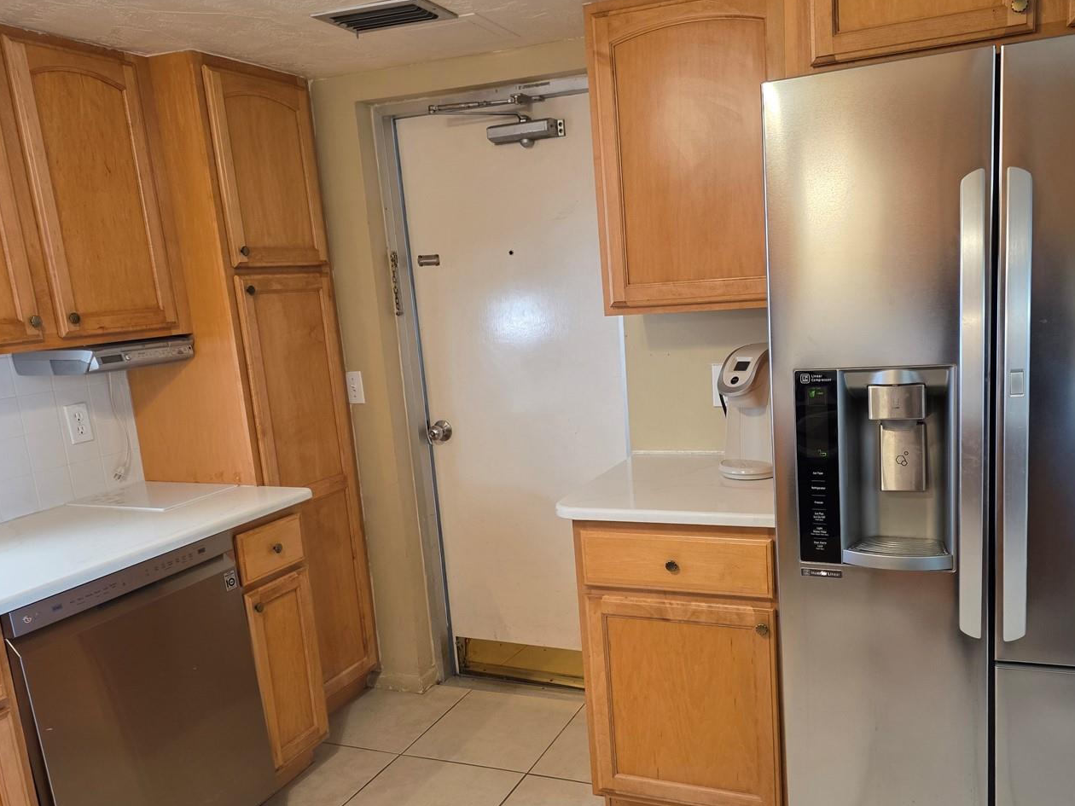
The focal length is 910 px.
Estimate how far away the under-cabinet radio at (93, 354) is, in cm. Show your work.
Edges: (14, 368), (194, 348)
Physical size ≈ 52.2 cm
Size in pixels = sqrt((194 - 14)^2 + (368 - 348)^2) = 181 px
Distance = focal length * physical size / size in pixels = 910 * 52.2 / 181 = 262.4 cm
